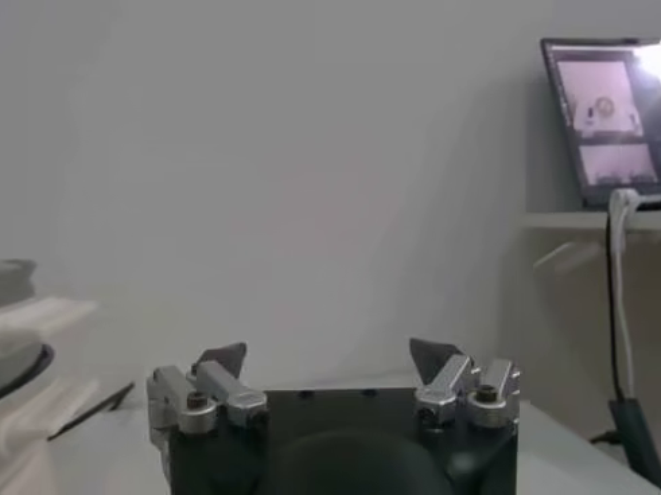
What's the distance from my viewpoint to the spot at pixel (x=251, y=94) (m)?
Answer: Around 0.617 m.
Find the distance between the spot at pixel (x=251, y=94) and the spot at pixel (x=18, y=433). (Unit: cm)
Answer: approx 49.4 cm
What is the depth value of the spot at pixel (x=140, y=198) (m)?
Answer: The spot at pixel (x=140, y=198) sits about 0.589 m away.
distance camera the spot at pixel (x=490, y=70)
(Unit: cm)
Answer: The spot at pixel (x=490, y=70) sits about 69.8 cm away.
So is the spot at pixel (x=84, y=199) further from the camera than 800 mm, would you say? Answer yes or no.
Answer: No
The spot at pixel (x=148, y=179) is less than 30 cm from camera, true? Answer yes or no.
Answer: No
